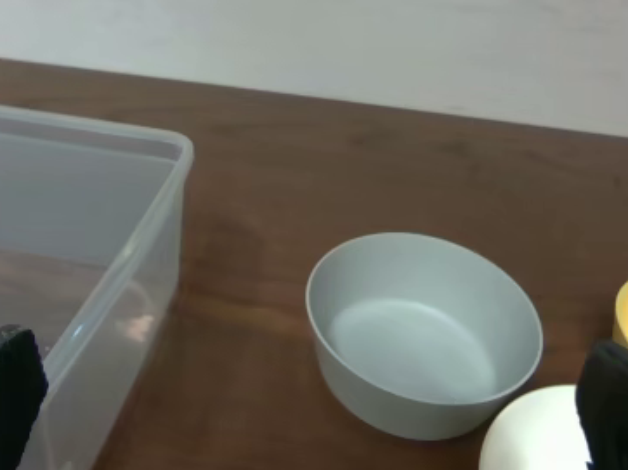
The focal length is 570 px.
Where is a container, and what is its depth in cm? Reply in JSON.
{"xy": [424, 316], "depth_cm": 34.4}
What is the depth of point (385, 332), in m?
0.331
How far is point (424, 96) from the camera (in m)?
0.593
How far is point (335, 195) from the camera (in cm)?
45.4
